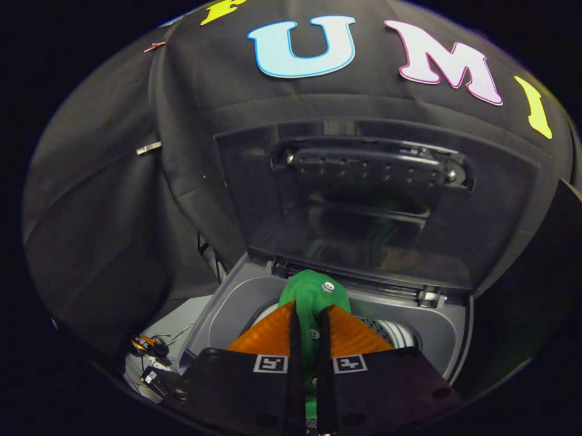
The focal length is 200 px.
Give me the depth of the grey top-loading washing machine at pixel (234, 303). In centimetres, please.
around 25.1 centimetres
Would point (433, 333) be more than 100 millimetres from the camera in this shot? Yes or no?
yes
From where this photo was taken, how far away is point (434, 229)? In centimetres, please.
around 15.2 centimetres
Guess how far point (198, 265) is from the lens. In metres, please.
around 1.014 metres
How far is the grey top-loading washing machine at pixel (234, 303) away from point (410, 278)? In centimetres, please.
around 23.9 centimetres
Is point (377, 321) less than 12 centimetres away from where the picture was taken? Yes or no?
no
